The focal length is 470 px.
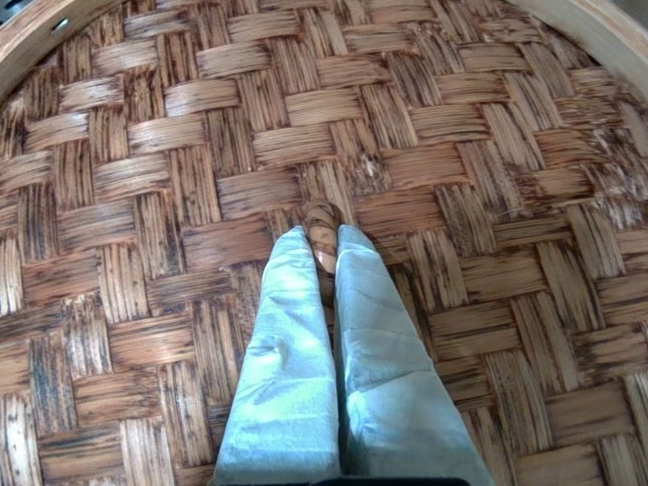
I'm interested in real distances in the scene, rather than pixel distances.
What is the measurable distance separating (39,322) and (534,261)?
16.1 centimetres

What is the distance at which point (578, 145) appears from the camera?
17.2cm

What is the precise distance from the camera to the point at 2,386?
0.135m

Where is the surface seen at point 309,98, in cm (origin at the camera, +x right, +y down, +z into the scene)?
(-0.6, -5.2, 17.1)

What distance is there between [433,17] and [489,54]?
2.6cm

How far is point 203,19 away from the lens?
17.9 cm

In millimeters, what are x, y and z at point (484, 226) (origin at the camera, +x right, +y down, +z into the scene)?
(52, -5, 160)

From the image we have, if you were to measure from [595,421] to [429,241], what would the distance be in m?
0.071

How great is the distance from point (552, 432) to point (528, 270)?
0.161ft

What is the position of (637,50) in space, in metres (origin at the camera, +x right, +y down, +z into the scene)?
(0.110, -0.068, 0.176)

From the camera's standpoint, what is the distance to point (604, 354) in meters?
0.150

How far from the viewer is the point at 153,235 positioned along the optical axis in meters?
0.153

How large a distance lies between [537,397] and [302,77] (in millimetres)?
133

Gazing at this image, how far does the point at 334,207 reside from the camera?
0.518 ft

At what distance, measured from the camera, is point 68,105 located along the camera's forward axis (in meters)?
0.167

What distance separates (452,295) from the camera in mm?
153

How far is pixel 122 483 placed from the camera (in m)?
0.130

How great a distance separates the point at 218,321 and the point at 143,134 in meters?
0.073
